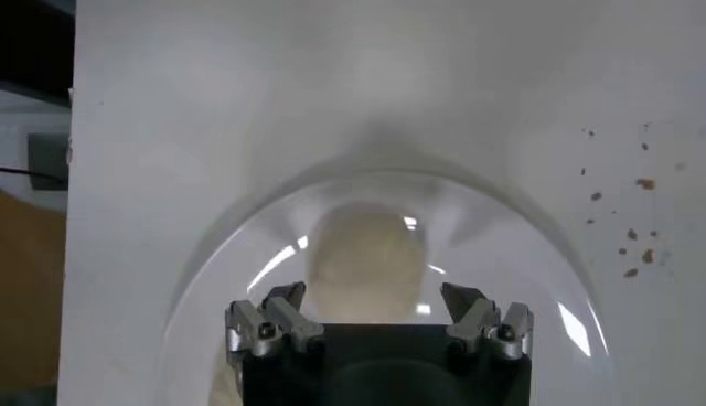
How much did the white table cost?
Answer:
I can't tell the table's price from a photo.
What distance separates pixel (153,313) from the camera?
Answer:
27.1 centimeters
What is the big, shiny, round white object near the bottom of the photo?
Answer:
A plate or shallow dish
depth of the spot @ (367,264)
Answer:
26.8 centimeters
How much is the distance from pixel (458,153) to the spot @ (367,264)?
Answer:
11.1 centimeters
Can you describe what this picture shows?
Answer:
A gripper with two metal-and-black fingers is above a shiny white round dish holding something pale, on a white surface with a few brown crumbs off to the right.
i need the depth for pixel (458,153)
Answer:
28.6 centimeters
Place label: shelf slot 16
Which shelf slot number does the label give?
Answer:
The label gives shelf slot 16.
